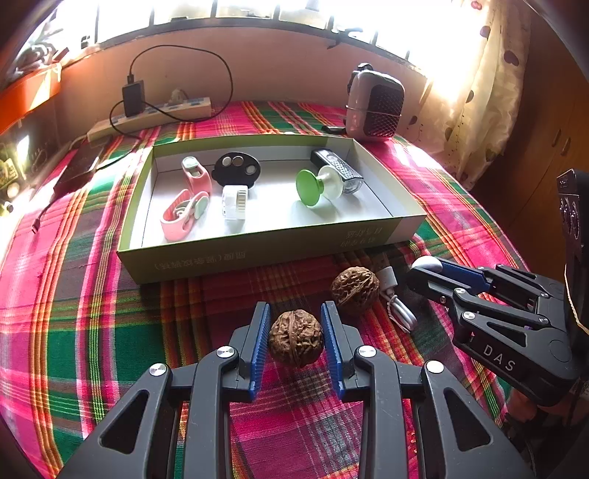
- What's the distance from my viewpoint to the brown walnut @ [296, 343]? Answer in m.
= 0.10
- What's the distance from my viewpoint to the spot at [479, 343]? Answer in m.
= 0.08
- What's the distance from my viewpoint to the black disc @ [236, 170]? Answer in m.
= 0.20
